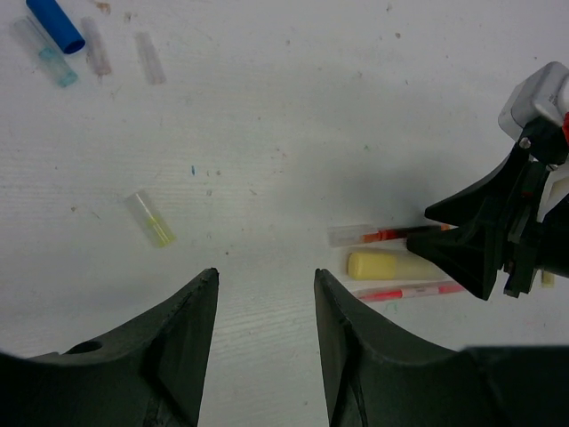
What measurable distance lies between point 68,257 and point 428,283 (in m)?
0.310

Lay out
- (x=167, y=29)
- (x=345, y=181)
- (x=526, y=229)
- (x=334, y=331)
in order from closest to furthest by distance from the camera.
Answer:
(x=334, y=331)
(x=526, y=229)
(x=167, y=29)
(x=345, y=181)

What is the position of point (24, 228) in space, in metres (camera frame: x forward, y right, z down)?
(0.199, -0.154, 0.007)

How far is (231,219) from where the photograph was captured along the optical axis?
0.840 ft

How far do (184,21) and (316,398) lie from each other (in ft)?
1.005

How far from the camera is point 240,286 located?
25.7 centimetres

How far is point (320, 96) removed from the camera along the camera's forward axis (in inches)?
11.66

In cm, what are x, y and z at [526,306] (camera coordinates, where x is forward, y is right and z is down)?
(42.1, 29.1, 11.1)

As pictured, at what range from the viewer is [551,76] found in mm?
202

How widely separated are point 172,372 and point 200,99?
0.692ft

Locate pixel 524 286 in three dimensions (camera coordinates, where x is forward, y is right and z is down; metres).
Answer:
(0.237, 0.162, 0.049)

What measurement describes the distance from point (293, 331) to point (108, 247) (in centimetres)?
15.0

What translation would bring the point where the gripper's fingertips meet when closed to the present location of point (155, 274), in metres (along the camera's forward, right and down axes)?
(0.082, -0.082, 0.014)

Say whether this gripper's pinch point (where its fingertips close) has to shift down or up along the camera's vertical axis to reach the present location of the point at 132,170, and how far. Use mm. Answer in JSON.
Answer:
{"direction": "up", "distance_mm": 55}

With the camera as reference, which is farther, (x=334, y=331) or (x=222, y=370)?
(x=222, y=370)

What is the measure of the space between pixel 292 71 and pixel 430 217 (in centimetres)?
18.0

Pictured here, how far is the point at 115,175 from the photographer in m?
0.222

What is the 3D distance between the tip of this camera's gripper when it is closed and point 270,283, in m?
0.123

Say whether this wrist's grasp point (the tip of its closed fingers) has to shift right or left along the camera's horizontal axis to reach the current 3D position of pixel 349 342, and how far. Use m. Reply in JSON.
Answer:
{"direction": "right", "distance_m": 0.021}

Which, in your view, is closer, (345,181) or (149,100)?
(149,100)

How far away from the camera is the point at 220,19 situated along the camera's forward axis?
258 millimetres

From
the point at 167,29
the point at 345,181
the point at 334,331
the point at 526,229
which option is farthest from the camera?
the point at 345,181

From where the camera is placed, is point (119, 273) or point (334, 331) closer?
point (334, 331)

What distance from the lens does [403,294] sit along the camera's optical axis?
330mm

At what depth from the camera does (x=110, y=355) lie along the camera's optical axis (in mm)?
62

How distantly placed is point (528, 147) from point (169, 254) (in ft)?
0.798

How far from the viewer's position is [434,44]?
0.365 metres
